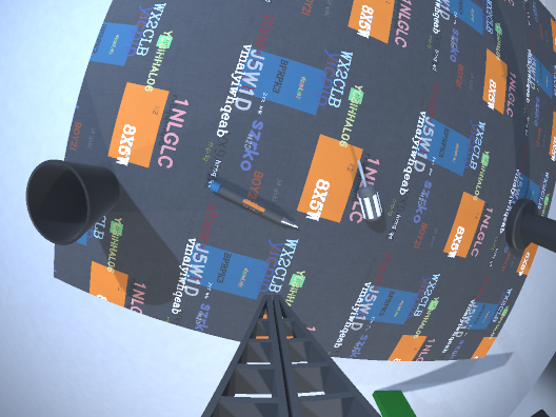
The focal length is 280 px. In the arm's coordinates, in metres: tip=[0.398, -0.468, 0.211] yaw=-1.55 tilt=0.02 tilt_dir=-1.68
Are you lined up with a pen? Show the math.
Pen: pixel (250, 203)
Where the gripper would land: (256, 208)
Gap right in the picture ≈ -0.008 m
Gap up in the picture ≈ 0.005 m
Picture right, in the arm's axes = (cos(yaw), sin(yaw)) = (cos(-1.55), sin(-1.55)) = (0.021, -1.000)
Picture up, in the arm's axes = (-sin(yaw), cos(yaw)) = (1.000, 0.021)
Move = gap right × picture right + gap up × picture up = -0.008 × (0.021, -1.000) + 0.005 × (1.000, 0.021) = (0.005, 0.008) m
Goal = tip + move = (0.398, -0.468) + (0.005, 0.008) = (0.403, -0.460) m
Distance to move = √(0.005² + 0.008²) = 0.009 m
Lined up (within 0.02 m)? 0.009 < 0.02, so yes
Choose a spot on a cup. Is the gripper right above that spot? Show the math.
Cup: pixel (67, 199)
Where the gripper would land: (256, 208)
Gap right in the picture ≈ -0.221 m
Gap up in the picture ≈ 0.009 m
Picture right, in the arm's axes = (cos(yaw), sin(yaw)) = (cos(-1.55), sin(-1.55)) = (0.021, -1.000)
Picture up, in the arm's axes = (-sin(yaw), cos(yaw)) = (1.000, 0.021)
Move = gap right × picture right + gap up × picture up = -0.221 × (0.021, -1.000) + 0.009 × (1.000, 0.021) = (0.004, 0.221) m
Goal = tip + move = (0.398, -0.468) + (0.004, 0.221) = (0.402, -0.247) m
Distance to move = √(0.004² + 0.221²) = 0.221 m
Lined up (within 0.02 m)? 0.221 ≥ 0.02, so no
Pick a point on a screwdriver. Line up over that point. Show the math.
Screwdriver: pixel (369, 199)
Where the gripper would land: (256, 208)
Gap right in the picture ≈ 0.125 m
Gap up in the picture ≈ 0.013 m
Picture right, in the arm's axes = (cos(yaw), sin(yaw)) = (cos(-1.55), sin(-1.55)) = (0.021, -1.000)
Picture up, in the arm's axes = (-sin(yaw), cos(yaw)) = (1.000, 0.021)
Move = gap right × picture right + gap up × picture up = 0.125 × (0.021, -1.000) + 0.013 × (1.000, 0.021) = (0.016, -0.125) m
Goal = tip + move = (0.398, -0.468) + (0.016, -0.125) = (0.414, -0.593) m
Distance to move = √(0.016² + (-0.125)²) = 0.126 m
Lined up before the move (within 0.02 m)? 0.126 ≥ 0.02, so no
